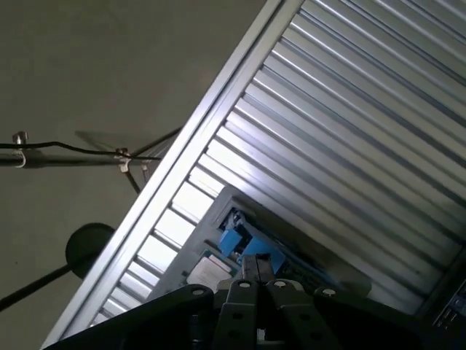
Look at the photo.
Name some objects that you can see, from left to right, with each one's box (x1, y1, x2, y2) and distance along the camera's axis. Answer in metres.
- black tripod stand: [0, 128, 181, 312]; 1.169 m
- blue plastic part: [218, 229, 242, 257]; 0.197 m
- blue plastic part: [238, 238, 285, 273]; 0.190 m
- black electronic device: [417, 249, 466, 340]; 0.332 m

